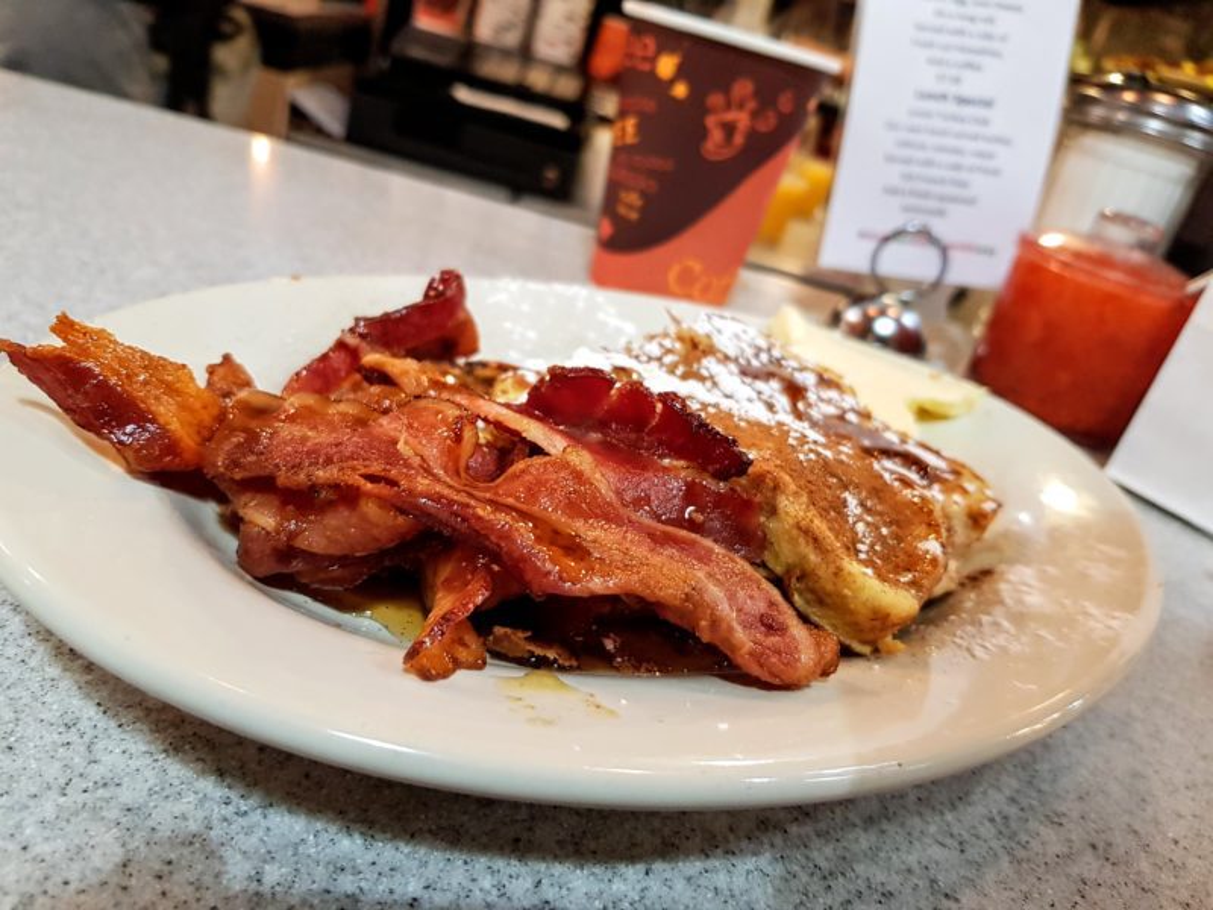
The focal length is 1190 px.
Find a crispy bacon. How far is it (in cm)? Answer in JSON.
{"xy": [540, 524], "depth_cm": 26.9}
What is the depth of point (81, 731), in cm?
26.2
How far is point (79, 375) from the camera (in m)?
0.277
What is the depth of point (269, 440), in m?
0.285
